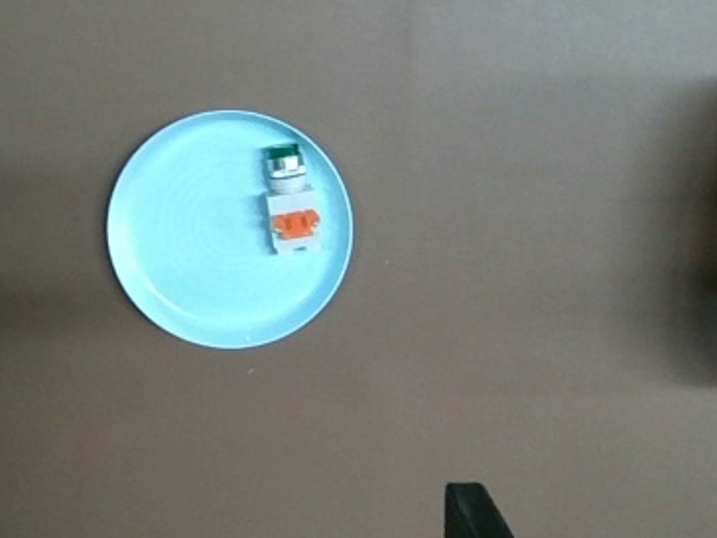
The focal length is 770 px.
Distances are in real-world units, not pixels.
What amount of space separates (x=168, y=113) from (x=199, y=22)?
0.231ft

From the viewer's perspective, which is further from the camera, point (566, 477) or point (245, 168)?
point (566, 477)

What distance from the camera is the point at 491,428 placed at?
660 mm

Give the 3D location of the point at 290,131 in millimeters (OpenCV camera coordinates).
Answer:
(-50, -101, 555)

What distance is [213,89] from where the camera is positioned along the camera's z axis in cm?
55.1

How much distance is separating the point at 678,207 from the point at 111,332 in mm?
458

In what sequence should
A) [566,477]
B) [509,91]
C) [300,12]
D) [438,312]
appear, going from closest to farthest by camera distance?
[300,12]
[509,91]
[438,312]
[566,477]

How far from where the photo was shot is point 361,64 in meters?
0.562

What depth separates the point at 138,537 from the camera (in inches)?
25.43

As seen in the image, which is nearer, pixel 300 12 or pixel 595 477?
pixel 300 12

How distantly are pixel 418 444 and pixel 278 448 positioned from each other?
11.6 cm

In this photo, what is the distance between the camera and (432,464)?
0.662m

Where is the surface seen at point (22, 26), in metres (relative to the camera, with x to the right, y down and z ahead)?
(-0.243, -0.175, 0.519)

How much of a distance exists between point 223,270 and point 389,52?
0.681 ft

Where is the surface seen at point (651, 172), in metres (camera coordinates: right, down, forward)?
(0.225, -0.076, 0.616)

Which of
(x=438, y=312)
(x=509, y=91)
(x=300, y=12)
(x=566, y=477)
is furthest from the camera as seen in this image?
(x=566, y=477)

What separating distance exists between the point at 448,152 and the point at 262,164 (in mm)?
142

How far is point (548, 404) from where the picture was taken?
66.1 centimetres

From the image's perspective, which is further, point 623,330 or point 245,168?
point 623,330

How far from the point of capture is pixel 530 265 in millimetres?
624

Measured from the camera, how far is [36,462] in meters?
0.615

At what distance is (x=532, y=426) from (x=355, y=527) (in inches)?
6.78

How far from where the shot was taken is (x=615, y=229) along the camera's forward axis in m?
0.626
